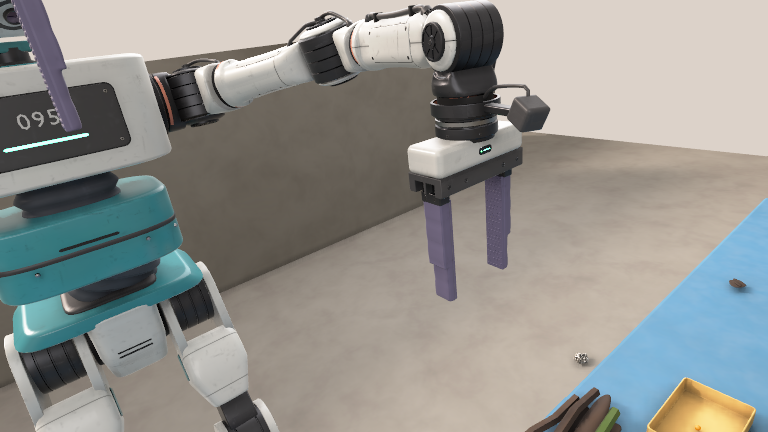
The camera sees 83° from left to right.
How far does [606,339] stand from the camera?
5.523ft

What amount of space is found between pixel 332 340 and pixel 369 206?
116.5 cm

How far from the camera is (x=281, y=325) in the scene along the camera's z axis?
6.645 feet

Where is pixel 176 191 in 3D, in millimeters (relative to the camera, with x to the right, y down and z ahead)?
(-1001, -118, 2107)

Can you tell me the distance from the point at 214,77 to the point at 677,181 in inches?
127.69

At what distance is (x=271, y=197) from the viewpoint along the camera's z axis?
242.3 centimetres

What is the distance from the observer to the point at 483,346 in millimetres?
1731

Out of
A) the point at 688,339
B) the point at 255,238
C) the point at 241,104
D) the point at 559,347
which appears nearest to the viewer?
the point at 241,104

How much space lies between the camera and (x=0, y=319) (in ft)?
5.905

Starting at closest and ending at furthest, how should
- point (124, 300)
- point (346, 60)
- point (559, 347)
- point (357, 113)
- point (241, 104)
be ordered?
1. point (346, 60)
2. point (241, 104)
3. point (124, 300)
4. point (559, 347)
5. point (357, 113)

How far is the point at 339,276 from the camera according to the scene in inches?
93.56

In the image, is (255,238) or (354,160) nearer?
(255,238)

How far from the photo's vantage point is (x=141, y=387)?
175.3 cm

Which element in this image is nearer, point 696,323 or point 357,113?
point 696,323

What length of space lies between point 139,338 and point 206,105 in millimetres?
485

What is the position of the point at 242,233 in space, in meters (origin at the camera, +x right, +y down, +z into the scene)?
(-0.766, 0.095, 2.367)

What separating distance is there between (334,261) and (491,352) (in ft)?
3.723

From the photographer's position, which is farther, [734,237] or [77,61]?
[734,237]

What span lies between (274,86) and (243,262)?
1.866 meters

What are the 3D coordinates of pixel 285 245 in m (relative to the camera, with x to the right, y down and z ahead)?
(-0.575, 0.172, 2.549)

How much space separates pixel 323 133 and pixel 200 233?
869 millimetres

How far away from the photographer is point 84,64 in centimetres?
62.3

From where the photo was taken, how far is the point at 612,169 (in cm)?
338.3
